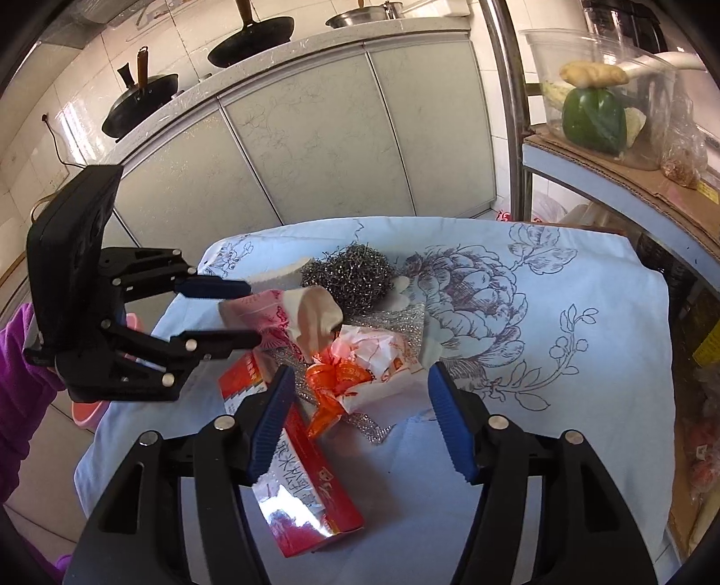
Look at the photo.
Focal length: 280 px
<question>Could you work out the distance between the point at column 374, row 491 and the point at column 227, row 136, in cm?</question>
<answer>Around 73.4 cm.</answer>
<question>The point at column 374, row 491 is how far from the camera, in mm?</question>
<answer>Around 125 mm.</answer>
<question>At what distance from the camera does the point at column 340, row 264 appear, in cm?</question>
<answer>Around 19.6 cm.</answer>
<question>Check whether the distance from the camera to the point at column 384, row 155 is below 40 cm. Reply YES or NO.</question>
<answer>NO.</answer>
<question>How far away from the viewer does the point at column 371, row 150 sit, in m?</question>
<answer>Around 0.706 m.</answer>
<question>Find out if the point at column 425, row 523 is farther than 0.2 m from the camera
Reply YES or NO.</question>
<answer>NO.</answer>
